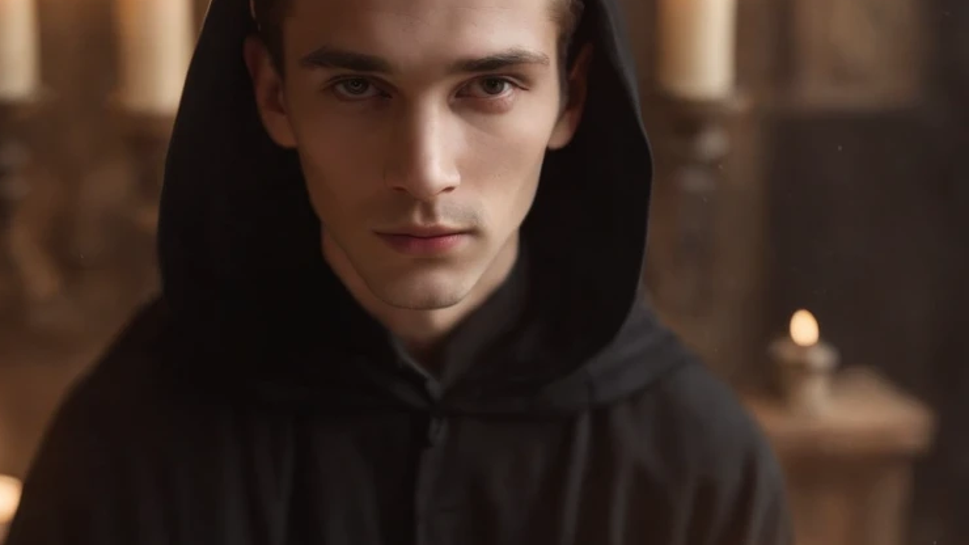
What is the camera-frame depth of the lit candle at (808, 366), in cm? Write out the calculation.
Edges: (794, 311), (818, 411)
Physical span across the line of sight ≈ 17.9 cm
Span in the image = √((818 - 794)² + (411 - 311)²) = 103 px
Focal length ≈ 1940 px
Distance from the camera = focal length × physical span / span in the image = 1940 × 17.9 / 103 = 337.1 cm
